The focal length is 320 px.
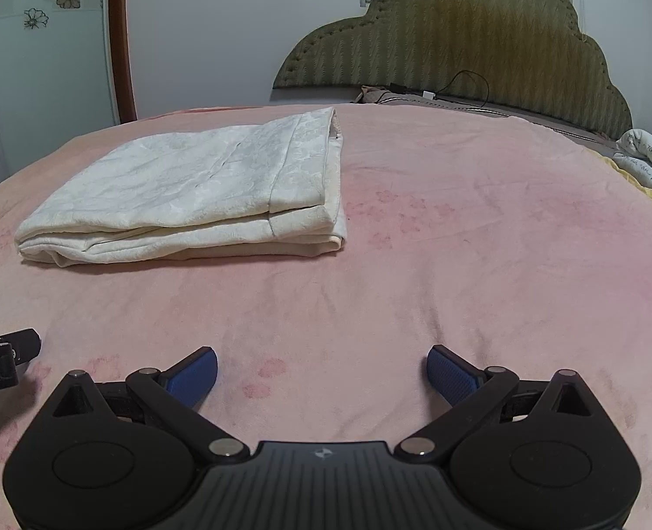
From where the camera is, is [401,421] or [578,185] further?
[578,185]

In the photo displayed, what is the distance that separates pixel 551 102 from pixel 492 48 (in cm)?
46.3

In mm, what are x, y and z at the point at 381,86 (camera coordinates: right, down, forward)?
(238, -785, 1249)

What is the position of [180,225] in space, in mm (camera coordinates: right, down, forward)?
(-89, -25, 184)

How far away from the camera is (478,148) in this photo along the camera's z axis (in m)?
0.369

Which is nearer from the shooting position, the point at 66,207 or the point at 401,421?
the point at 401,421

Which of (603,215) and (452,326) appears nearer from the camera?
(452,326)

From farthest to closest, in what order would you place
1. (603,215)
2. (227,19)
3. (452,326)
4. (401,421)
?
(227,19) → (603,215) → (452,326) → (401,421)

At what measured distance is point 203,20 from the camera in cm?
107.6

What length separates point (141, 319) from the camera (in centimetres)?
15.7

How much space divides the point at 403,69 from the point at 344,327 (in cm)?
144.1

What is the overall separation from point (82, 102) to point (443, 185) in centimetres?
161.0

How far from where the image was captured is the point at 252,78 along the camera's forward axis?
1.274 metres

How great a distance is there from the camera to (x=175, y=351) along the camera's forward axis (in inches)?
5.63

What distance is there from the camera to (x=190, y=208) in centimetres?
19.2

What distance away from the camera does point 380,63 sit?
121.4cm

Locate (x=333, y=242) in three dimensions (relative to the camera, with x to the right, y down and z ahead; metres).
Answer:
(0.005, -0.014, 0.196)

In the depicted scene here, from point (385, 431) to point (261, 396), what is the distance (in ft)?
0.175

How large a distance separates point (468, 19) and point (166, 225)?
158.8cm

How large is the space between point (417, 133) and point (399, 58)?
1.112 meters

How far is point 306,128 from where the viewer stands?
250 millimetres

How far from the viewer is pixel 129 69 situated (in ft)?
3.801

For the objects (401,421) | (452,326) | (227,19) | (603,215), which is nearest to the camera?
(401,421)
